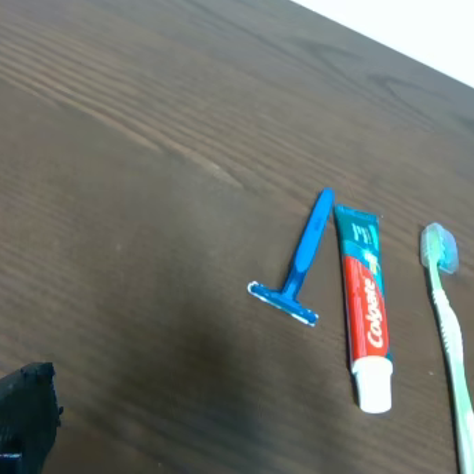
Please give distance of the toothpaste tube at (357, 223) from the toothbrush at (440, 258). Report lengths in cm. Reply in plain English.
I get 6.5cm.
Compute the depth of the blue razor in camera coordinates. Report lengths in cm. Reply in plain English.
I'd estimate 26.1cm.
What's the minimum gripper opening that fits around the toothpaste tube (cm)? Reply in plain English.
2.1cm wide.
